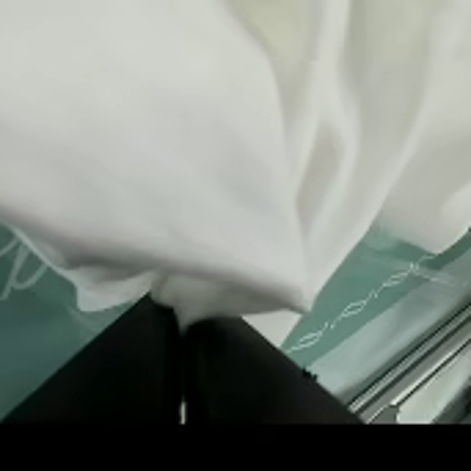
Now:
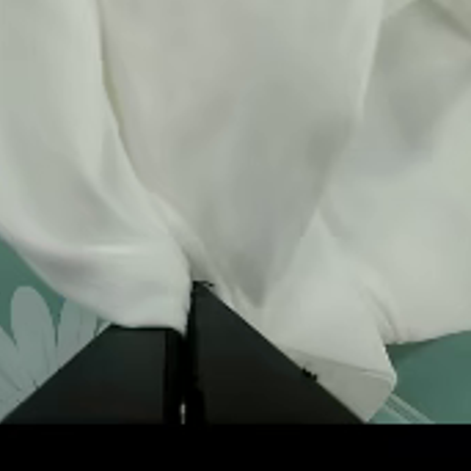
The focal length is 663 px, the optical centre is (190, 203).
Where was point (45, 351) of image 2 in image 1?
out of view
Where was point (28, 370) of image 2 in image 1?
out of view
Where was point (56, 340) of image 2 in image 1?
out of view
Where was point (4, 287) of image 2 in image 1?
out of view
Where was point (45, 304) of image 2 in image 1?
out of view
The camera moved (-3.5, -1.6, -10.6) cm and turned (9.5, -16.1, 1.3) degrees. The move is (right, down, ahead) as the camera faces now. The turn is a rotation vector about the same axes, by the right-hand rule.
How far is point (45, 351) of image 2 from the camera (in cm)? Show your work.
Same point in image 1: out of view, so can't triangulate
Depth by eye ≈ 23.1 cm
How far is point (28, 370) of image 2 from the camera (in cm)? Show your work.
Same point in image 1: out of view, so can't triangulate
Depth by eye ≈ 23.0 cm
